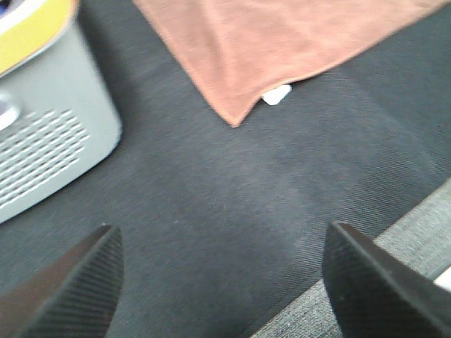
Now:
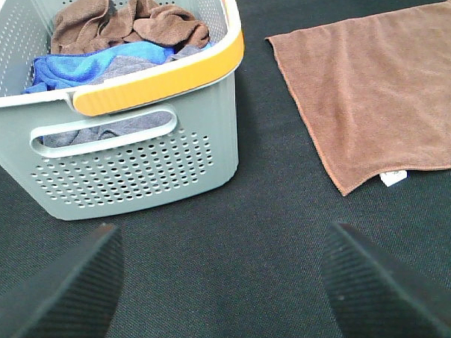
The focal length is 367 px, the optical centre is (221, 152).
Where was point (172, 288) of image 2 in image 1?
hidden
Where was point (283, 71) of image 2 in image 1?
[141, 5]
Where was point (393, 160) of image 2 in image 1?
[273, 77]
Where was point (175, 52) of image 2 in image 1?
[2, 12]
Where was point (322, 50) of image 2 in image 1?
out of view
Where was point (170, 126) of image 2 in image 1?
[12, 114]
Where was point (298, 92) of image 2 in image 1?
[163, 26]
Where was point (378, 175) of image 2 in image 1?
[261, 97]
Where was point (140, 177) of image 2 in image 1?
[2, 180]
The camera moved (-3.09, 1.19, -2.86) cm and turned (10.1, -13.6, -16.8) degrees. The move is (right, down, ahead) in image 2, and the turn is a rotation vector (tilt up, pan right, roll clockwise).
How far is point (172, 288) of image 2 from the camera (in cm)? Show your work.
In image 1: hidden, so can't triangulate
Depth by eye ≈ 35.9 cm
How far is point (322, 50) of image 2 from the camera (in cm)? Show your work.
In image 1: out of view, so can't triangulate
Depth by eye ≈ 57.6 cm
